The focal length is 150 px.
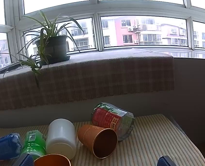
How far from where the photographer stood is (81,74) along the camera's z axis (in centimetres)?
50.5

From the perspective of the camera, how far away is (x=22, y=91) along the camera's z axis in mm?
498

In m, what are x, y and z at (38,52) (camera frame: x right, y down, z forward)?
(-0.222, -0.117, 0.487)

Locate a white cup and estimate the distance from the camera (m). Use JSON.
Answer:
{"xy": [61, 138], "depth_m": 0.298}

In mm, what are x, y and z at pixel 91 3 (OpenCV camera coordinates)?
(-86, -728, 1198)

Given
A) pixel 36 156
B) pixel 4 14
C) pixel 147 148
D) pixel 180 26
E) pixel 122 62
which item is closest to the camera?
pixel 36 156

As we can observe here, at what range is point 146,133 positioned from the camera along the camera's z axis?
1.289ft

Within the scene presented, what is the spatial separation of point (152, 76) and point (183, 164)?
0.34 m

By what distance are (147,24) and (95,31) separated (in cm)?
49.7

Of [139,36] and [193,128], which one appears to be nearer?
[193,128]

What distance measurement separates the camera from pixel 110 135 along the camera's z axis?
0.34m

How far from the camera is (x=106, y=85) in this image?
521 mm

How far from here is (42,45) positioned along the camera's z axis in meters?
0.49

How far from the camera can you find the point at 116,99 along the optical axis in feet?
1.76

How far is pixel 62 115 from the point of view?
53.3 cm

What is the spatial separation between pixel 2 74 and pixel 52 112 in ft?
1.12

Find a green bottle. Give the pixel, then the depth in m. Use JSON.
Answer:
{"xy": [34, 144], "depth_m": 0.292}

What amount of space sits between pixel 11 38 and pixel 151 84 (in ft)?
4.14

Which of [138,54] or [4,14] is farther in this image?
[4,14]
